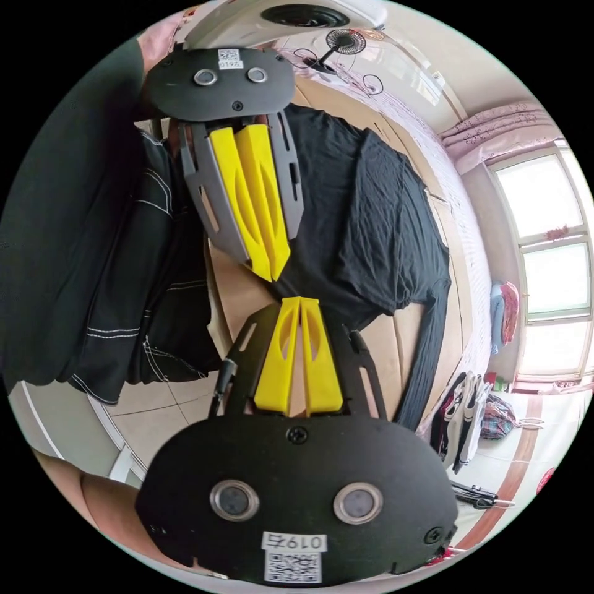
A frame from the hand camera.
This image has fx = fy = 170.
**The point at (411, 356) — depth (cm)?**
39.0

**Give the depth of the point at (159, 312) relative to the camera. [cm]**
20.9

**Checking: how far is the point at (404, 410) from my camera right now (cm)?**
36.1

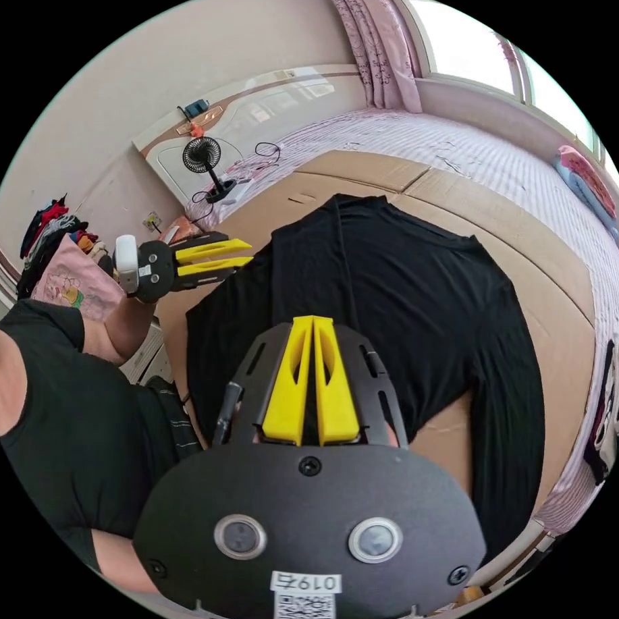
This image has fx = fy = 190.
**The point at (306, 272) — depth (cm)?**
45.9

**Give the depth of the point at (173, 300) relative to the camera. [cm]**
63.0

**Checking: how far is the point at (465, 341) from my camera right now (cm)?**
27.9

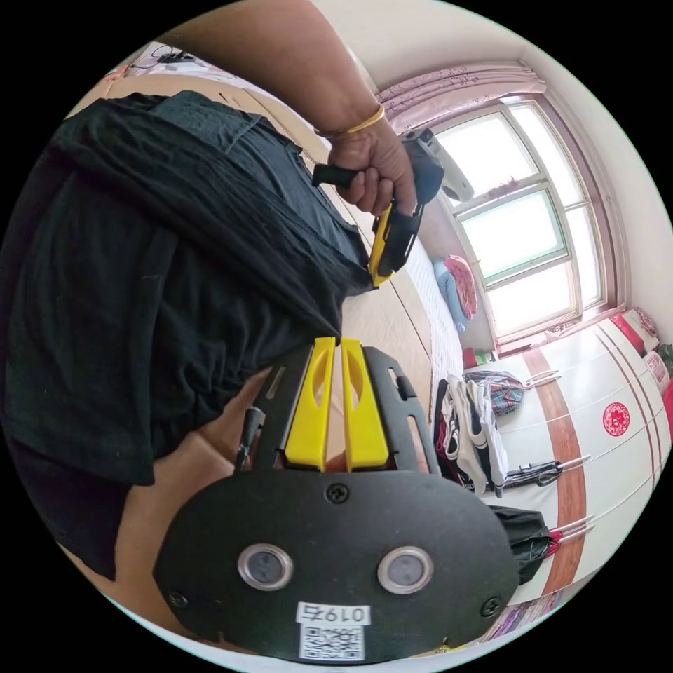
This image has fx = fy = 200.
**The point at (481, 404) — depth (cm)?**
54.1

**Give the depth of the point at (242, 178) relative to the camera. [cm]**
21.5

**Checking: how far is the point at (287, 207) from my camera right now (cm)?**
28.0

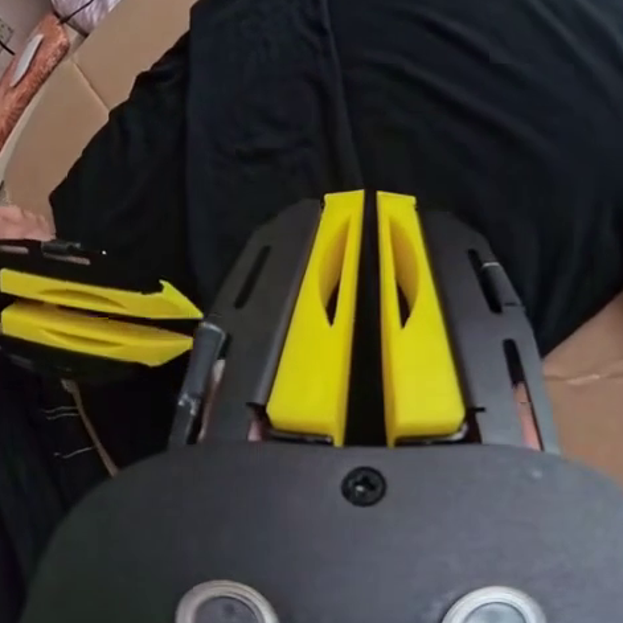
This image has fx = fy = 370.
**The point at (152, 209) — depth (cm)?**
39.5

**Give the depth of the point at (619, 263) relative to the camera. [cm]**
20.2

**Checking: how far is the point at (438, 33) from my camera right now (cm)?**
27.2

